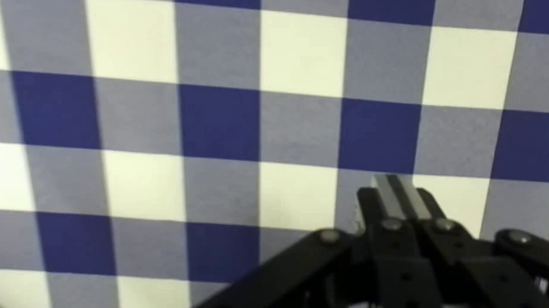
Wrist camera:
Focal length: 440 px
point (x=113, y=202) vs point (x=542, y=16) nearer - Point (x=542, y=16)
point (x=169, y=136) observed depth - 0.253 metres
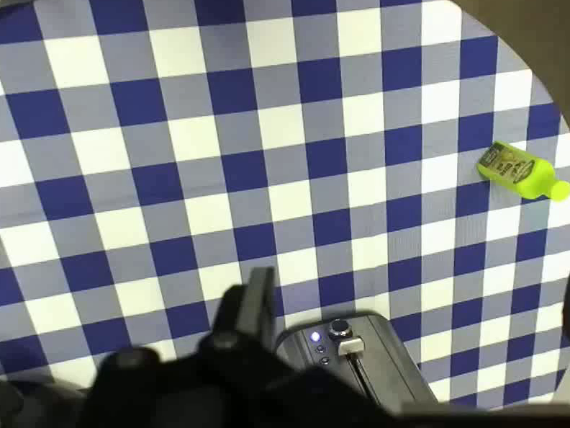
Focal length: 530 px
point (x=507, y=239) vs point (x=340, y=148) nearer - Point (x=340, y=148)
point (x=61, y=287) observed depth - 0.557 metres
